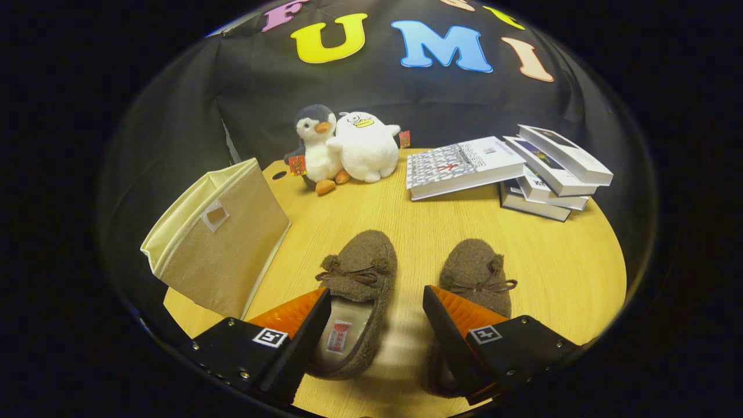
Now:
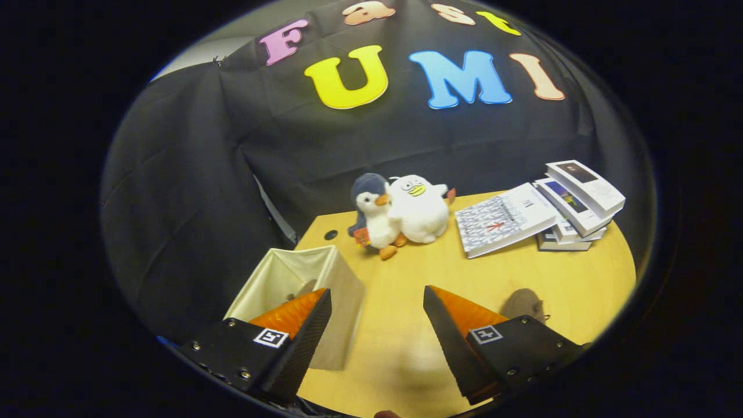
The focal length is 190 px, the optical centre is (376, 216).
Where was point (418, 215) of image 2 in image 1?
[359, 146]
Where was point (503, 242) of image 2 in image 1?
[454, 185]
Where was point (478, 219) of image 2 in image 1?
[430, 161]
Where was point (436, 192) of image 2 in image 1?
[387, 130]
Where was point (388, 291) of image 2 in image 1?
[313, 227]
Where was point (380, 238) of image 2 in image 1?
[316, 169]
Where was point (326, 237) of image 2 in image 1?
[274, 176]
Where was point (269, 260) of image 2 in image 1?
[202, 183]
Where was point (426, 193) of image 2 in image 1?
[372, 126]
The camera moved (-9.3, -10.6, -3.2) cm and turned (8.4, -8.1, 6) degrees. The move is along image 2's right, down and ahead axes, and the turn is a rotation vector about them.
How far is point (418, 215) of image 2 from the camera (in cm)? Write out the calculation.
In image 1: (359, 146)
Lens distortion: too large to triangulate
Depth by eye ~ 44.4 cm
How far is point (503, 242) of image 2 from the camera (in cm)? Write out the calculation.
In image 1: (454, 185)
Lens distortion: too large to triangulate
Depth by eye ~ 34.7 cm
